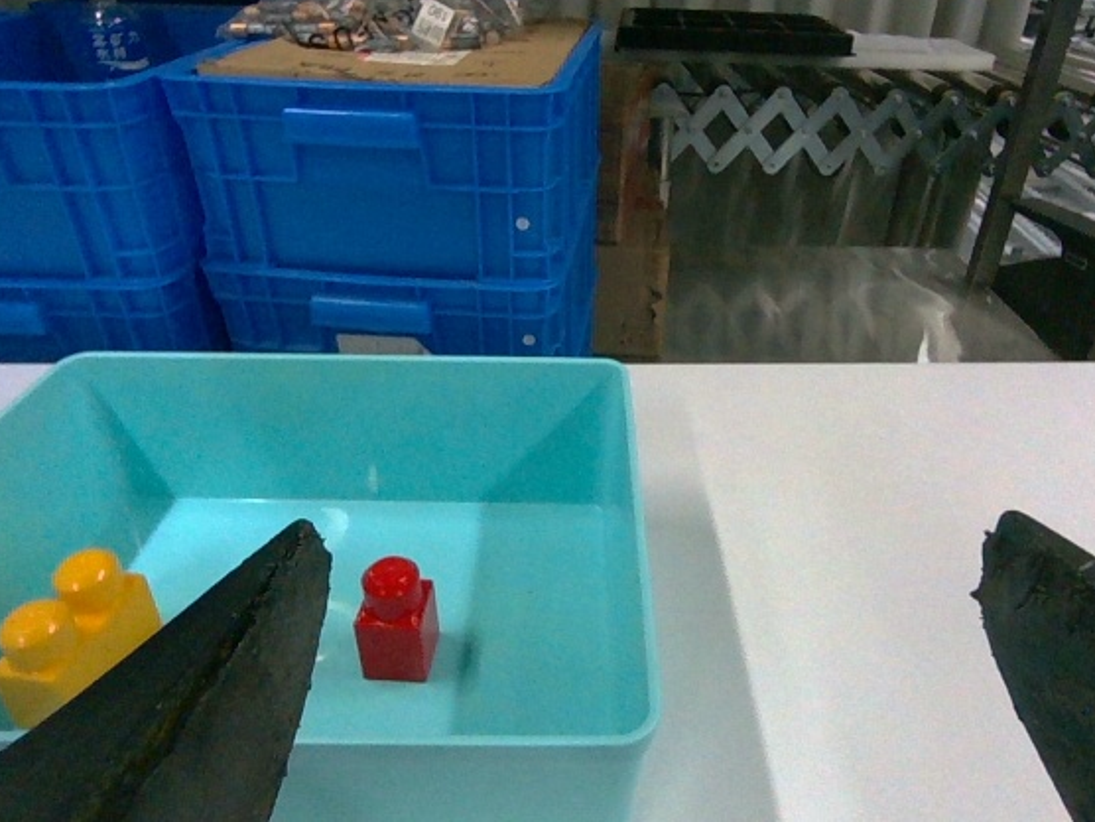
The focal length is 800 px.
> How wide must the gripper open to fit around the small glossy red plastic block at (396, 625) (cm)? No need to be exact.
4 cm
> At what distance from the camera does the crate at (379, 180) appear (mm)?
625 mm
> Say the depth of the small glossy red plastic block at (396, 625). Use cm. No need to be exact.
35 cm
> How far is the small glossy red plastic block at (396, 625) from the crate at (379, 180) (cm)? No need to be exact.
39 cm
